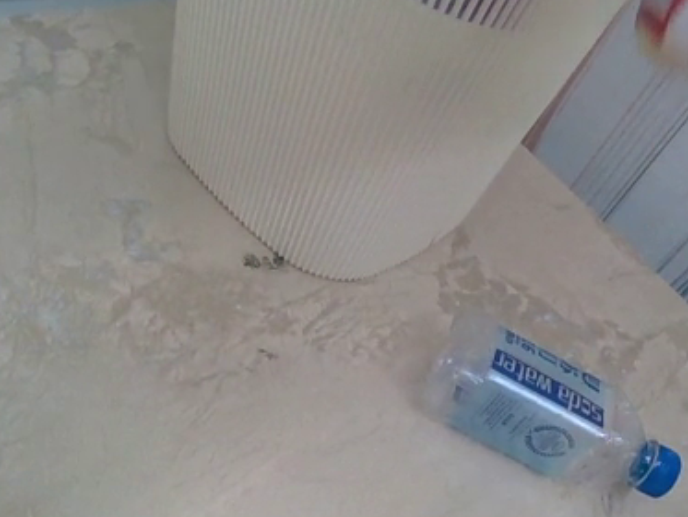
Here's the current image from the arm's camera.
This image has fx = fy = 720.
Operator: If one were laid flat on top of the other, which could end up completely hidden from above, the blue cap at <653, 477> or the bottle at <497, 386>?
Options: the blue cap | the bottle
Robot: the blue cap
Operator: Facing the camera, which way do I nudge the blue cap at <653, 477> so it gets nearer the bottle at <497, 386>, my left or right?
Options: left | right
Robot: right
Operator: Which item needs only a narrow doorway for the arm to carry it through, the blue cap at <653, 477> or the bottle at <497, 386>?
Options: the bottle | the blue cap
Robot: the blue cap
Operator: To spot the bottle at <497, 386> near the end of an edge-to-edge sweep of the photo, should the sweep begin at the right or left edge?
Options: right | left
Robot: left
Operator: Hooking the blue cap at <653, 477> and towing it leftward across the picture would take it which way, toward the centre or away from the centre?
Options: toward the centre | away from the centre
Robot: toward the centre
